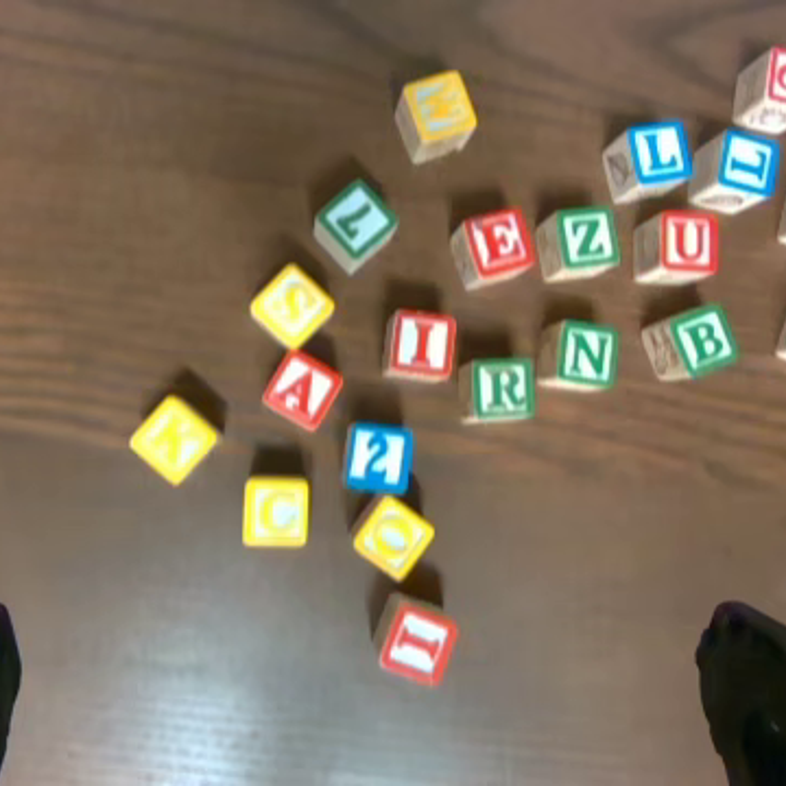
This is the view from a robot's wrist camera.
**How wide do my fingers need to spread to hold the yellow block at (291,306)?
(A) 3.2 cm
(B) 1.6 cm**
A

